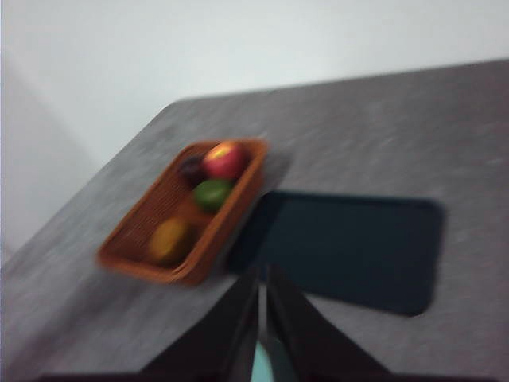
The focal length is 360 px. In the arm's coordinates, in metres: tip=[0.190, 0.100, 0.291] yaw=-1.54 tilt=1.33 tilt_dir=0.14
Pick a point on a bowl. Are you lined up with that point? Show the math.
Bowl: at (262, 368)
Where the gripper would land, going straight down: below the picture
Gap right in the picture ≈ -0.094 m
Gap up in the picture ≈ 0.094 m
Picture right, in the arm's axes = (cos(yaw), sin(yaw)) = (cos(-1.54), sin(-1.54)) = (0.031, -1.000)
Picture up, in the arm's axes = (-sin(yaw), cos(yaw)) = (1.000, 0.031)
Move = gap right * picture right + gap up * picture up = -0.094 * (0.031, -1.000) + 0.094 * (1.000, 0.031) = (0.091, 0.097) m
Goal = tip + move = (0.190, 0.100) + (0.091, 0.097) = (0.281, 0.197) m
Length of the move = sqrt(0.091^2 + 0.097^2) = 0.133 m
Lined up (within 0.02 m)? 0.133 >= 0.02, so no
